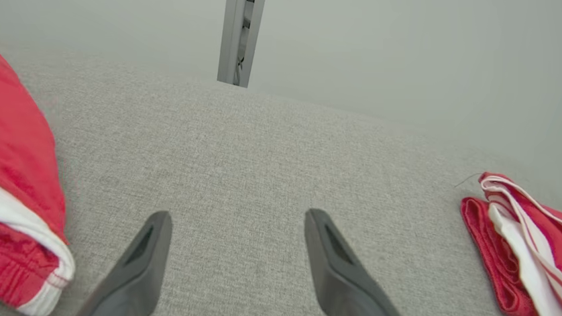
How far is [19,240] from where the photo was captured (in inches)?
4.63

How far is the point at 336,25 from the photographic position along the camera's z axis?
2.082 feet

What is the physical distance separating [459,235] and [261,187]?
0.147 metres

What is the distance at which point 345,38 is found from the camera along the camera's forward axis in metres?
0.646

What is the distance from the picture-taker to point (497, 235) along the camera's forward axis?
0.238m

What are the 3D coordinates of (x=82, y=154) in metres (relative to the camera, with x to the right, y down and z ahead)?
(-0.133, -0.003, 0.207)

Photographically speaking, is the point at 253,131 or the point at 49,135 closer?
the point at 49,135

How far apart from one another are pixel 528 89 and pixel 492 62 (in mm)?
88

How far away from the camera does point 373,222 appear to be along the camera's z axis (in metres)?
0.235

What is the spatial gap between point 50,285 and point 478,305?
0.225 m

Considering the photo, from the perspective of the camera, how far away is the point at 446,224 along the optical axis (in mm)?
257

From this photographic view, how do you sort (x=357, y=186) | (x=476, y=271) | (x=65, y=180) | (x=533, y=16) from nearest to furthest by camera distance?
(x=65, y=180) → (x=476, y=271) → (x=357, y=186) → (x=533, y=16)

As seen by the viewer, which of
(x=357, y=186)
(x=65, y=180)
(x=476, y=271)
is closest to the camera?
(x=65, y=180)

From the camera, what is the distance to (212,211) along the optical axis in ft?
0.648

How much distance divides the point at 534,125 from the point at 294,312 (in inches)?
28.84

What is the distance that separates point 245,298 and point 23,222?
106 millimetres

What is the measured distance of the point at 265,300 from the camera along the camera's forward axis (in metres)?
0.161

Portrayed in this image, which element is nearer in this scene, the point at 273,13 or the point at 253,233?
the point at 253,233

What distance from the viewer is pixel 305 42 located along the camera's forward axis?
0.654 meters

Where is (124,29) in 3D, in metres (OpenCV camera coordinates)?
(-0.304, -0.250, 0.629)

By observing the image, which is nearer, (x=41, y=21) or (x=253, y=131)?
(x=253, y=131)

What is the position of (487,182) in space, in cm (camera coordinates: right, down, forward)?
(15.4, 1.9, 27.0)

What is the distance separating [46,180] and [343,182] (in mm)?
201
